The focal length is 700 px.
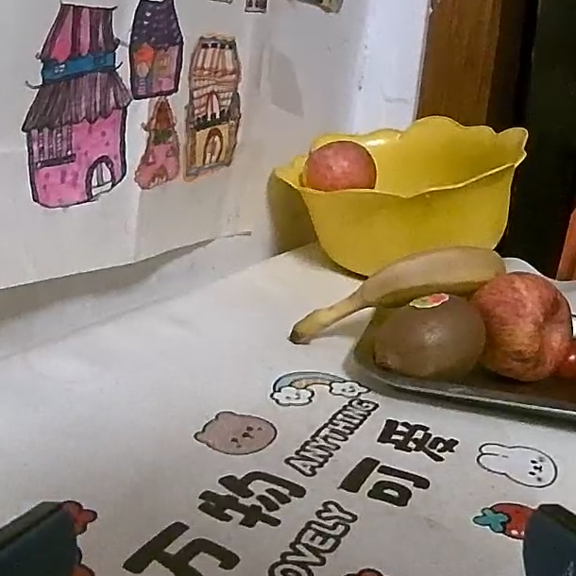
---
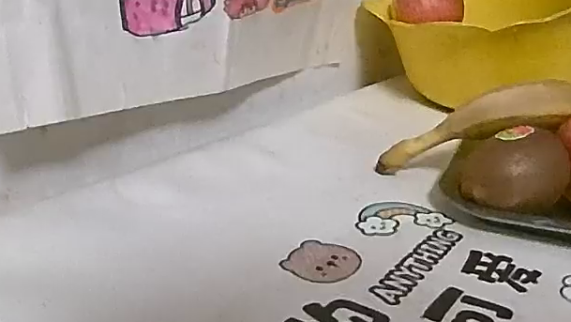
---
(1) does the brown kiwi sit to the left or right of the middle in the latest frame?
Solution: right
